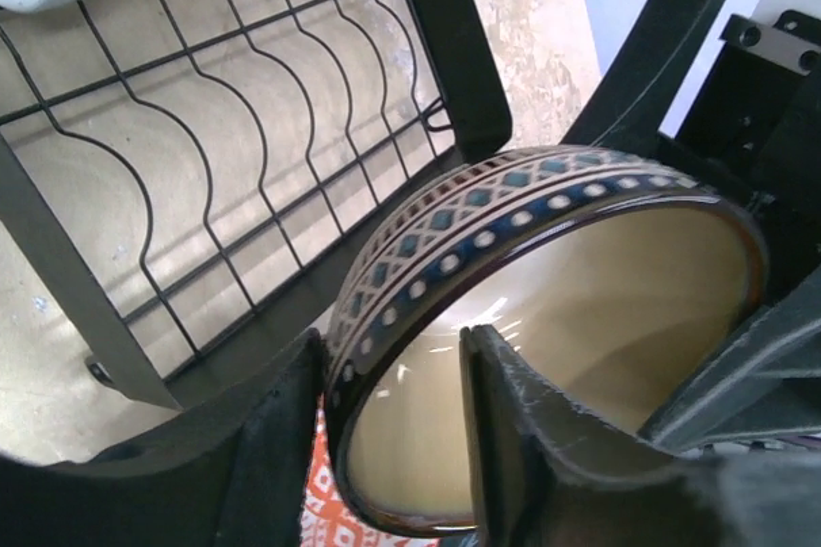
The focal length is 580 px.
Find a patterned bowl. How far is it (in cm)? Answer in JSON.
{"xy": [497, 256], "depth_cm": 10.2}
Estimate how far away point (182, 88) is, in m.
0.291
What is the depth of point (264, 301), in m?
0.312
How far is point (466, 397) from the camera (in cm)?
13.4
